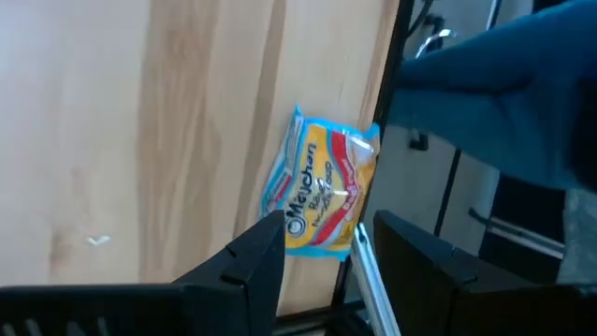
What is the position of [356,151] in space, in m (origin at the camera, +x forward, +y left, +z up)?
(0.295, -0.056, 0.016)

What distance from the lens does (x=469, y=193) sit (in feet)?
6.46

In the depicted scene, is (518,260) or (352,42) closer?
(352,42)

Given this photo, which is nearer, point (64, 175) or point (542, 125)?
point (64, 175)

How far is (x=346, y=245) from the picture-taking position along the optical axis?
0.32 metres

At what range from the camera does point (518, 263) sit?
185.2cm

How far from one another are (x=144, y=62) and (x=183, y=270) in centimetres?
17.0

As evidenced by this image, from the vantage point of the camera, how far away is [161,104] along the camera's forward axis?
226 mm

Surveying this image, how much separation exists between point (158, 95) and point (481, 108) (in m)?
0.74

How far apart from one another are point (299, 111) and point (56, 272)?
21.8 cm

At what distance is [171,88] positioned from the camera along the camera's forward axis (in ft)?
0.75

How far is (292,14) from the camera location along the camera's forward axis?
0.877 ft

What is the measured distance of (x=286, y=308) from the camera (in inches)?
13.18

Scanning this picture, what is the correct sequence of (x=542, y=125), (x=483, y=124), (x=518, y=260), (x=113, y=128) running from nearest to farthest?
(x=113, y=128)
(x=542, y=125)
(x=483, y=124)
(x=518, y=260)

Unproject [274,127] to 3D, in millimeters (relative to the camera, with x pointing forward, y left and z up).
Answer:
(282, 22, 37)

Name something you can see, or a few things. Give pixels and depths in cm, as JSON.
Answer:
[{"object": "loose packet", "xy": [328, 252], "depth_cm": 31.4}]

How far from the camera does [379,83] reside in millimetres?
340

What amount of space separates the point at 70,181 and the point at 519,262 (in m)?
2.32
